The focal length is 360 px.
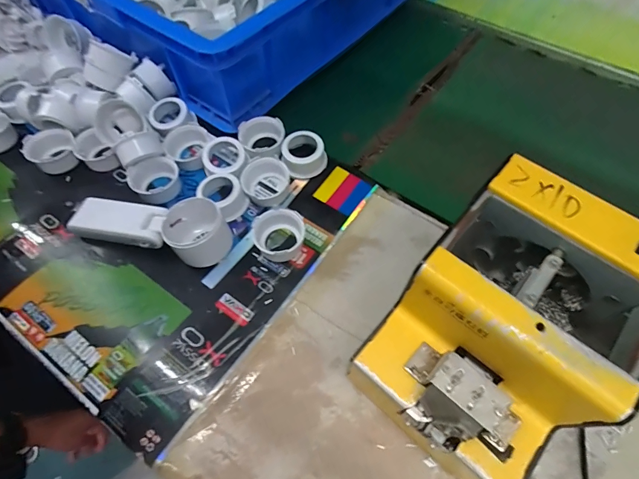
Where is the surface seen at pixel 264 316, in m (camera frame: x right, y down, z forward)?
(-0.054, 0.075, 0.349)

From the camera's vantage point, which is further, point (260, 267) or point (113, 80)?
point (113, 80)

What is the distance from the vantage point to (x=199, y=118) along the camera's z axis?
457mm

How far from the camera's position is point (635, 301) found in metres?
0.228

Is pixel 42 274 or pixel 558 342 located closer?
pixel 558 342

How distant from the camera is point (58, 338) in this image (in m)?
0.329

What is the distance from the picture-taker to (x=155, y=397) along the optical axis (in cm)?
30.4

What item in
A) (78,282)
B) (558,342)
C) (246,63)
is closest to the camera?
(558,342)

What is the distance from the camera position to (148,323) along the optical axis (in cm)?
33.8

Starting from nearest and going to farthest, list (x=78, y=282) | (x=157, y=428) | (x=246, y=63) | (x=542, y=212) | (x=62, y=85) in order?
(x=542, y=212)
(x=157, y=428)
(x=78, y=282)
(x=246, y=63)
(x=62, y=85)

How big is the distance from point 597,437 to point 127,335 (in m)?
0.418

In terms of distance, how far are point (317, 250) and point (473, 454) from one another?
0.225 meters

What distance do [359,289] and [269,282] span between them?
92mm

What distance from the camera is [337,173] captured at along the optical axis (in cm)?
42.9

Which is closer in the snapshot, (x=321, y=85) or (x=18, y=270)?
(x=18, y=270)

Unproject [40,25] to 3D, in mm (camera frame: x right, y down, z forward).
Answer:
(-407, -313, 520)

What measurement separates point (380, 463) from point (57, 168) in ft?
1.537

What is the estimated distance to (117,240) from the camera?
1.227ft

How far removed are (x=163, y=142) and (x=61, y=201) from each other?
13.3cm

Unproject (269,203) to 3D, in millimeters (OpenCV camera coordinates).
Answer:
(-57, -41, 405)

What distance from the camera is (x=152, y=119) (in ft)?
1.434

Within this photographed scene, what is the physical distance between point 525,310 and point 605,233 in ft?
0.269

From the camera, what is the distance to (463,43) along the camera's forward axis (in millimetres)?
597
